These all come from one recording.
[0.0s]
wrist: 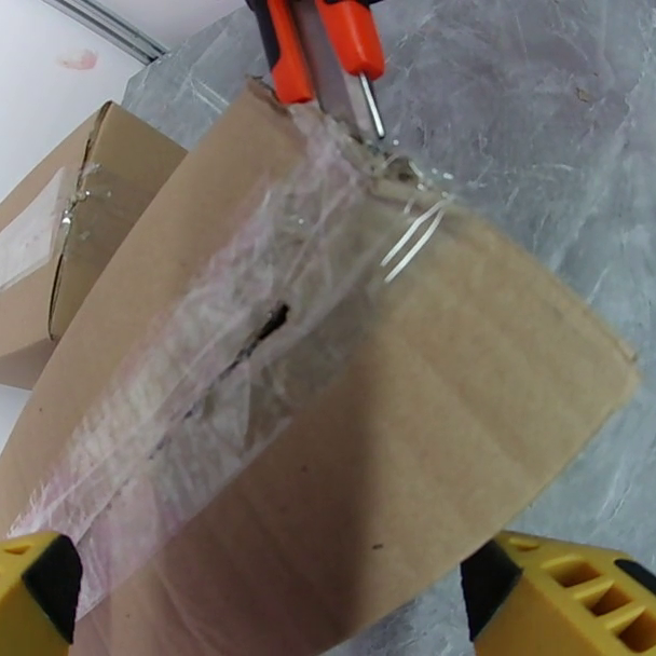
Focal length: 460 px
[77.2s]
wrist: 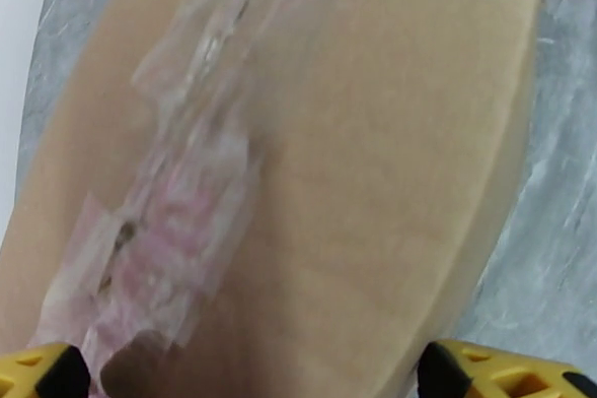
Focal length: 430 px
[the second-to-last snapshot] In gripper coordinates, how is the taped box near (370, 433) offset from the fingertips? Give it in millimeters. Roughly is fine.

right: 14 millimeters / up: 34 millimeters / forward: 3 millimeters

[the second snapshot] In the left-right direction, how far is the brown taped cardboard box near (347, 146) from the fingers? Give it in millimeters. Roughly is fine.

right: 16 millimeters

